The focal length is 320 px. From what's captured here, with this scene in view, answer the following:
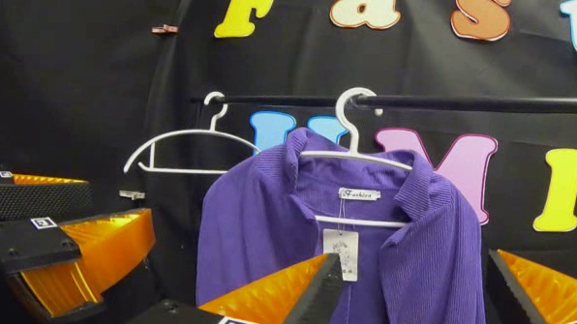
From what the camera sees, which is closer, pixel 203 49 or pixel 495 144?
pixel 495 144

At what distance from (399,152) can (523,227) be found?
654 mm

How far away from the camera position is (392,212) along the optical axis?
415mm

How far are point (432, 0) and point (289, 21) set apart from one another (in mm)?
494

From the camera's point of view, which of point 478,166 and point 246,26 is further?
point 246,26

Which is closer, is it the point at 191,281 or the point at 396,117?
the point at 396,117

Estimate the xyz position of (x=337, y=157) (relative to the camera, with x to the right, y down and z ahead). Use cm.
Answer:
(6.3, -0.7, 39.9)

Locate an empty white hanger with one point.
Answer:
(179, 147)

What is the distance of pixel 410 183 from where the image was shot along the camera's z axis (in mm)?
369

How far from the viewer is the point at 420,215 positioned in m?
0.379

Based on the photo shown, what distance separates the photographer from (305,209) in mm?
367

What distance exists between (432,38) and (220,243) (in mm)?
853

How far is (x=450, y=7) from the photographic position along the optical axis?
2.500 feet

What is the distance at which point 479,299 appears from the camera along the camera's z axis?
0.389 metres

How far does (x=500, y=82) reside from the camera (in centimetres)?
72.4

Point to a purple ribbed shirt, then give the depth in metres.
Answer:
(411,273), 0.408 metres

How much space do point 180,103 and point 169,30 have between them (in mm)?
327

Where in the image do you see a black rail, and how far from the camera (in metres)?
(528, 104), 0.225 metres

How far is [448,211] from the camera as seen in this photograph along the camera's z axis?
0.382 m

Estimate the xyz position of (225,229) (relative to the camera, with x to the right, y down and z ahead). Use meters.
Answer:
(-0.094, 0.105, 0.420)
